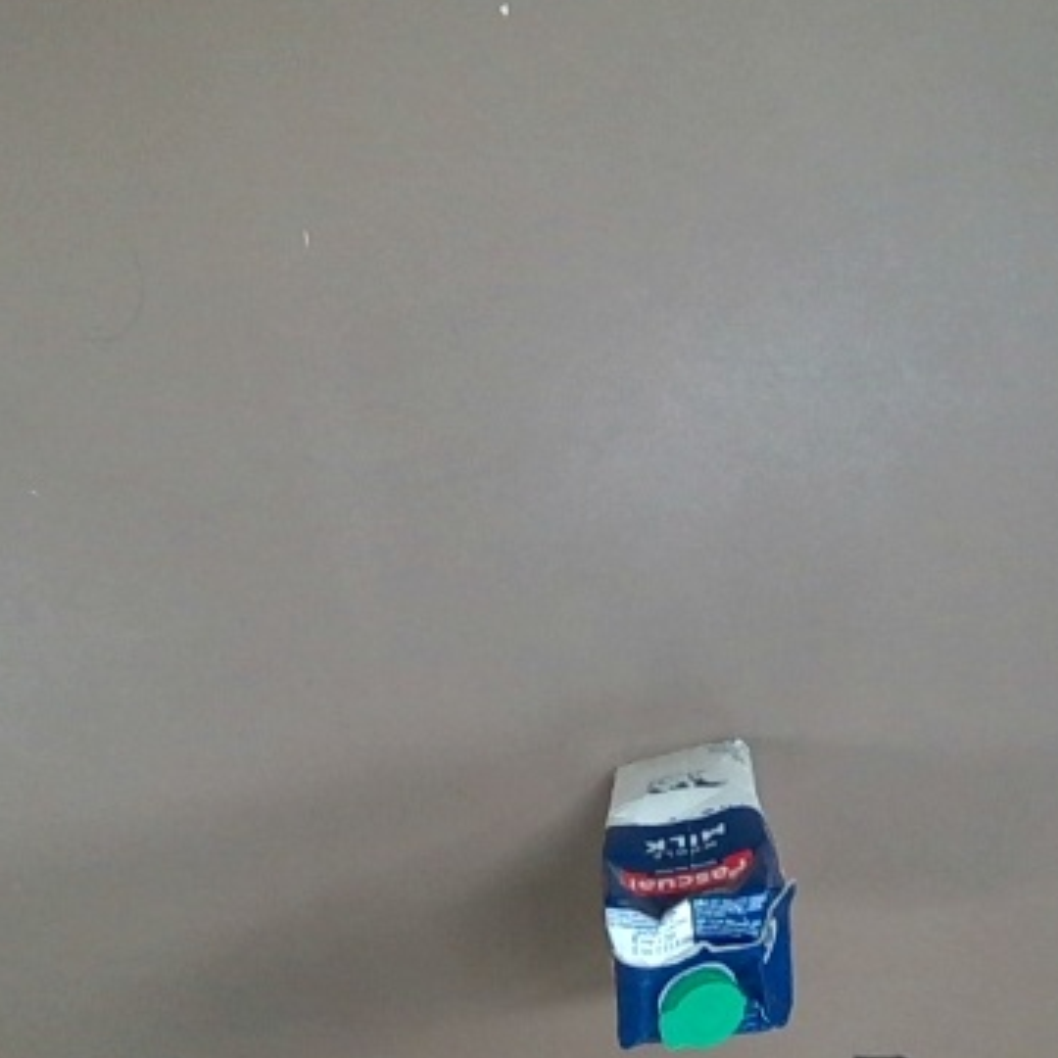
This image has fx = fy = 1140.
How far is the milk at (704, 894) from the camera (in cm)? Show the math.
Actual span ≈ 7.5 cm
Opposite edges: (603, 894), (794, 894)
Apparent span = 794 − 603 = 191 px
Distance = focal length × actual span ÷ apparent span = 1140 × 7.5 ÷ 191 = 44.8 cm
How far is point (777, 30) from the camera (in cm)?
58.6
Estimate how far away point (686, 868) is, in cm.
47.1
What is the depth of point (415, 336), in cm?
60.9
